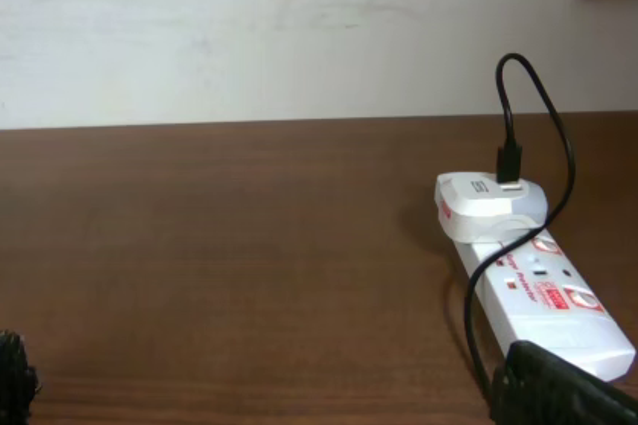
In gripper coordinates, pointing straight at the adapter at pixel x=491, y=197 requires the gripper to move down.
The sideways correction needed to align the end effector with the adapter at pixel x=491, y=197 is 15cm to the right.
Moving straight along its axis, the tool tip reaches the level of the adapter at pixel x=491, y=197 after 23cm.
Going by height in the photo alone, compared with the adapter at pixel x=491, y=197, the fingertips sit lower.
